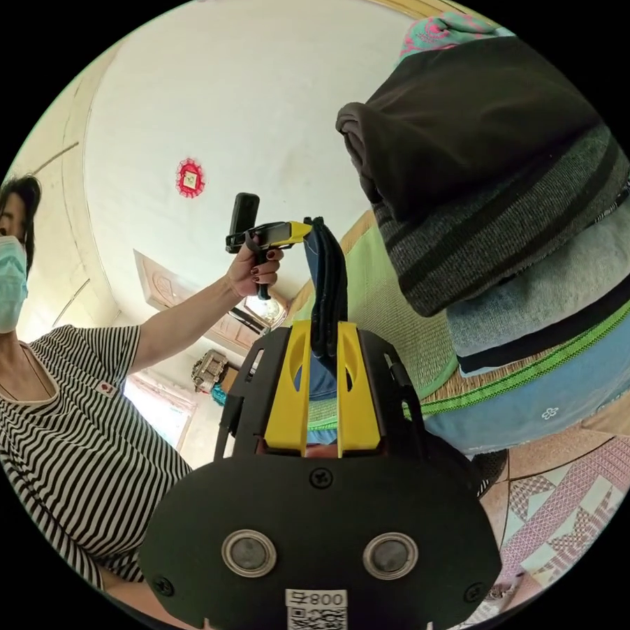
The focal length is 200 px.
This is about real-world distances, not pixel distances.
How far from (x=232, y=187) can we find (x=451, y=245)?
1.33 m

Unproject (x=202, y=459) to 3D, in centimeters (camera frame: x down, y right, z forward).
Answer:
(232.8, -189.1, 239.1)

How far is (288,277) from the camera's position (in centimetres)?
139.7

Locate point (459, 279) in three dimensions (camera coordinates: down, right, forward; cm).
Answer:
(-2.3, 8.6, 9.8)

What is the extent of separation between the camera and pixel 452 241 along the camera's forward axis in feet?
0.30

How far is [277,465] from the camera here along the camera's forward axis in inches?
1.75

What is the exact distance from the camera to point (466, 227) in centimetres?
8.5

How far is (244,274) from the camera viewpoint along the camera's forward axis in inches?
13.14

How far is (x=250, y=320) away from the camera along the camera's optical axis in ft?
6.18

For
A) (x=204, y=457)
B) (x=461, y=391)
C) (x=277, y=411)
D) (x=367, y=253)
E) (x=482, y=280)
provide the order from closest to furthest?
(x=277, y=411) → (x=482, y=280) → (x=461, y=391) → (x=367, y=253) → (x=204, y=457)

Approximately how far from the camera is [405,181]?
91 mm

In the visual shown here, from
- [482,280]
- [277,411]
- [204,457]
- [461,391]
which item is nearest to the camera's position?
[277,411]

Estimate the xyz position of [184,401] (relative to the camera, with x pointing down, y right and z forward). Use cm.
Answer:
(143.1, -224.8, 271.2)

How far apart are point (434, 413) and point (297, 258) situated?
1192 mm

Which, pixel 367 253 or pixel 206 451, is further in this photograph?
pixel 206 451

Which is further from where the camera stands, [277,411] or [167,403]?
[167,403]

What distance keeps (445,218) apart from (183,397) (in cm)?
379.2

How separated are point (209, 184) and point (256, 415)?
4.809 feet

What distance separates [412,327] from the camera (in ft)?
1.05

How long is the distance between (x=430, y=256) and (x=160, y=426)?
155.05 inches

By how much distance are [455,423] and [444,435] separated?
0.03m

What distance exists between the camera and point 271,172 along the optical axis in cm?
91.4

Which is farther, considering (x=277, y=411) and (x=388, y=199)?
(x=388, y=199)
